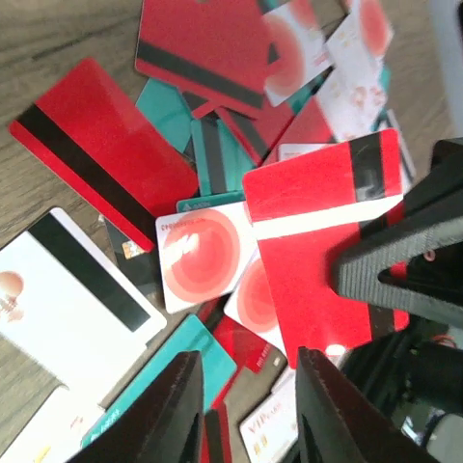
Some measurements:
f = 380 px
If the arm jogs its gripper a bit to the right in the camera image, does that move it away from or toward the red card at (x=84, y=127)?
Away from.
Should I tell a person facing the camera to turn to their right from the teal credit card at (x=223, y=161) to find the white card at (x=49, y=439)?
Yes.
Is the white card at (x=49, y=439)'s pixel column index in the image higher than the teal credit card at (x=223, y=161)'s?
No.
Going from the top of the image toward the bottom, which do you get to later: the white card at (x=49, y=439) or the red card at (x=84, y=127)?
The white card.
In a coordinate system for this image where y increases upward, would the red card at (x=84, y=127) get a higher y value than the white card at (x=49, y=439)?
Yes.
Suppose the left side of the image were blacked out. Would the red card at (x=84, y=127) be hidden?
Yes.
